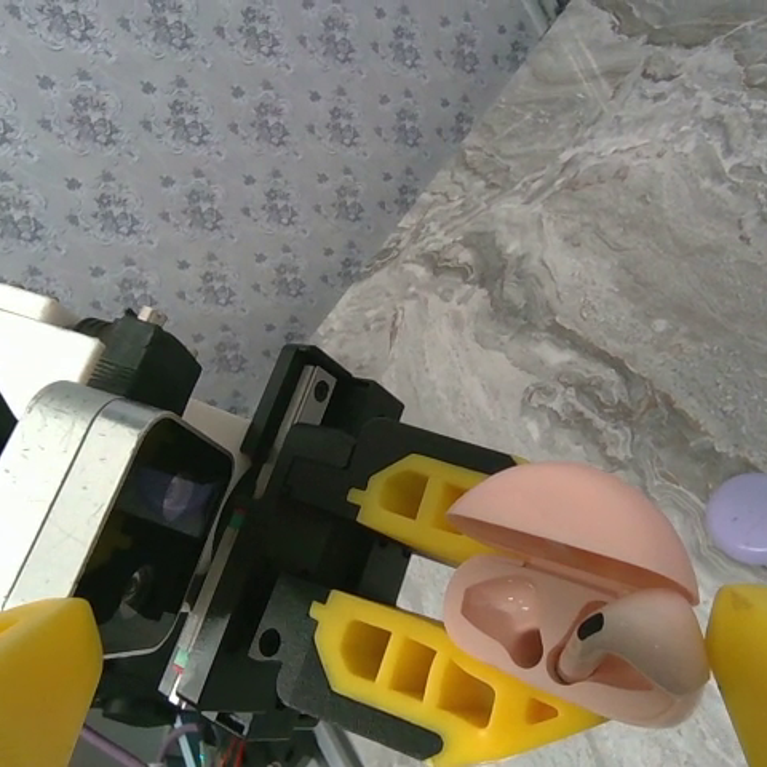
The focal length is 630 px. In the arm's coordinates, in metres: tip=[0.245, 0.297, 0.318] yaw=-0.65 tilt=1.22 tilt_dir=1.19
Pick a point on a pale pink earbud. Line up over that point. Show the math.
Pale pink earbud: at (646, 627)
Where the gripper would land: (518, 672)
Error right in the picture ≈ 0.028 m
Error up in the picture ≈ 0.000 m
Picture right, in the arm's axes = (cos(yaw), sin(yaw)) = (cos(-0.65), sin(-0.65)) = (0.796, -0.605)
Picture up, in the arm's axes = (-sin(yaw), cos(yaw)) = (0.605, 0.796)
Move = error right × picture right + error up × picture up = 0.028 × (0.796, -0.605) + 0.000 × (0.605, 0.796) = (0.022, -0.017) m
Goal = tip + move = (0.245, 0.297) + (0.022, -0.017) = (0.267, 0.280) m
Length of the move = √(0.022² + (-0.017)²) = 0.028 m
Already lined up (within 0.02 m)? 0.028 ≥ 0.02, so no
